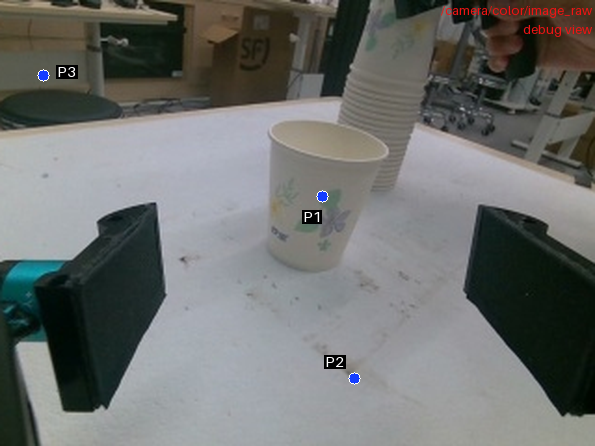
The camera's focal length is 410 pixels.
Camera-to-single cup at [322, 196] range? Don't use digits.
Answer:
Two hundred twenty-nine millimetres.
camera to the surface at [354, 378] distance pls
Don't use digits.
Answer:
One hundred ninety-five millimetres.
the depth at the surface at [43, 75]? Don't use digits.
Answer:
One thousand six hundred sixty-two millimetres.
